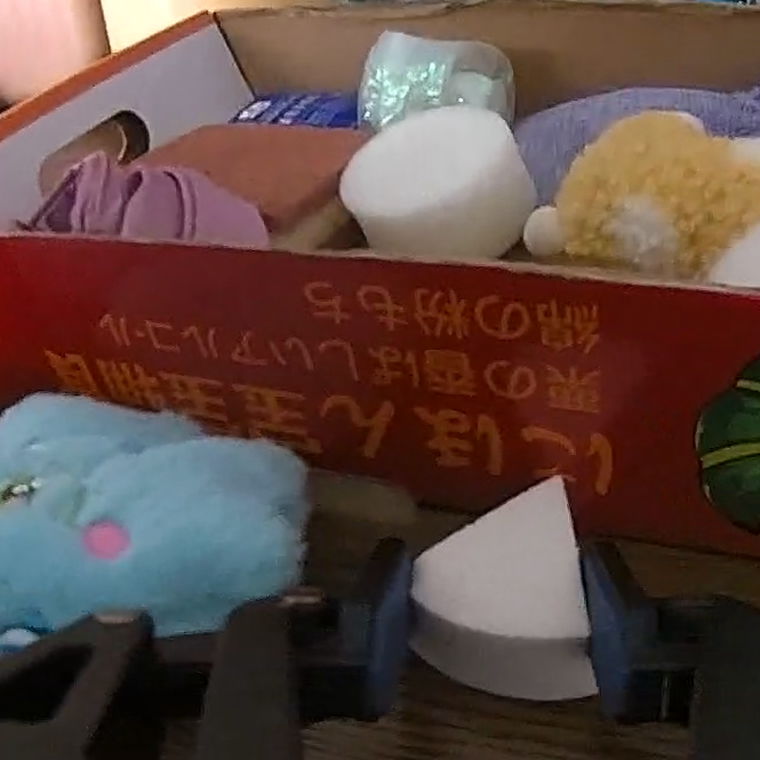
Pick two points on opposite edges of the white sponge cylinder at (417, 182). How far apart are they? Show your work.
Actual span ≈ 6.3 cm
Endpoints: (341, 182), (530, 182)
Apparent span = 530 − 341 = 189 px
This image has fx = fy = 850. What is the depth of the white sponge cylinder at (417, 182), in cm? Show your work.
Depth = focal length × actual span ÷ apparent span = 850 × 6.3 ÷ 189 = 28.3 cm
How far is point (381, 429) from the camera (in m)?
0.186
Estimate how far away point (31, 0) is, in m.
0.464
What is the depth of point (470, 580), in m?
0.145
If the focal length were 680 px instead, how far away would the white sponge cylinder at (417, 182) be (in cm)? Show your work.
Depth = focal length × actual span ÷ apparent span = 680 × 6.3 ÷ 189 = 22.7 cm
